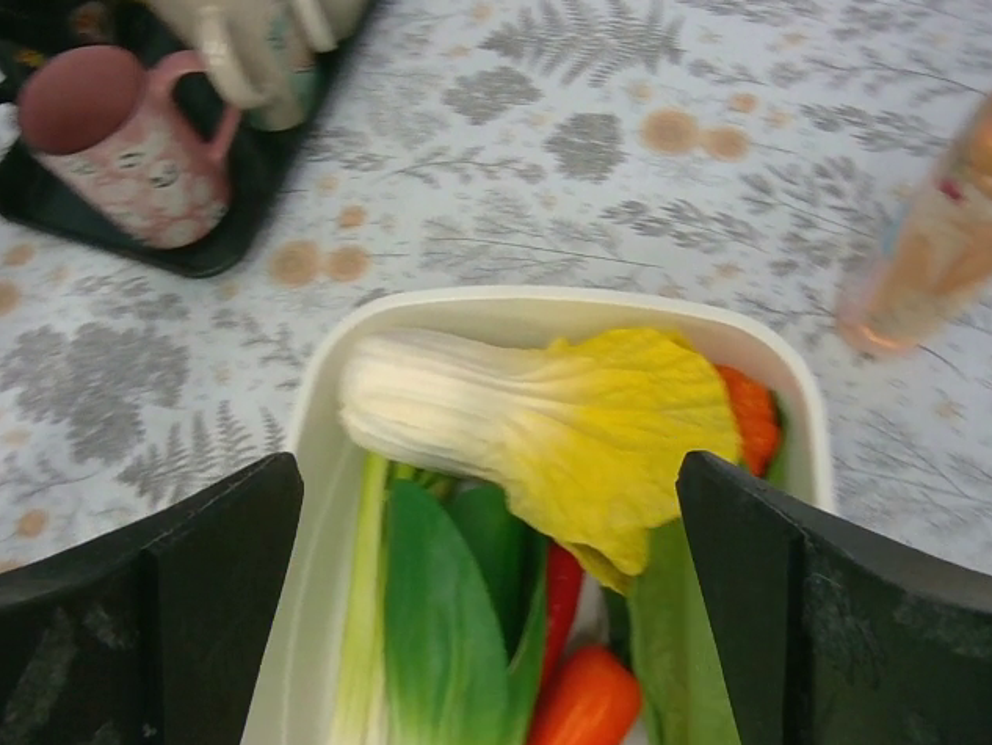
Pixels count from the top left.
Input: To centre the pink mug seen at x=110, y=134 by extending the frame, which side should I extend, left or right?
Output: Left
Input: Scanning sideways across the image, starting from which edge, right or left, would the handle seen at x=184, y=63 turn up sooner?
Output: Left
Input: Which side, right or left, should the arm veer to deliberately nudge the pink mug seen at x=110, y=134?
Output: Left
